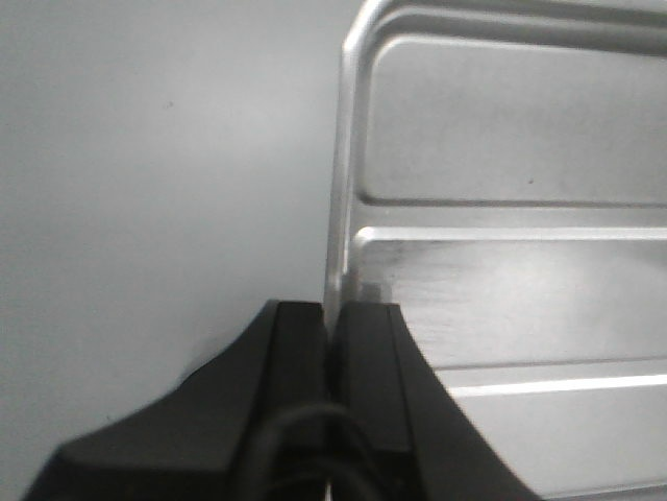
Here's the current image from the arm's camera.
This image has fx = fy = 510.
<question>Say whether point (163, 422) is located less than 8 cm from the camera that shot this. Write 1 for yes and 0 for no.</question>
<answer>1</answer>
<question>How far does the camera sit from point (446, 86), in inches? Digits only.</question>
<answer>5.1</answer>
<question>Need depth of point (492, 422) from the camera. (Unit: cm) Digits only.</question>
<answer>15.3</answer>
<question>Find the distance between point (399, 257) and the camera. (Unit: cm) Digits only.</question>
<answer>13.4</answer>
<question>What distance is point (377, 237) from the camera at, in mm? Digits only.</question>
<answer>132</answer>
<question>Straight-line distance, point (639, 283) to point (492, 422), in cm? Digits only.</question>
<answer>6.0</answer>
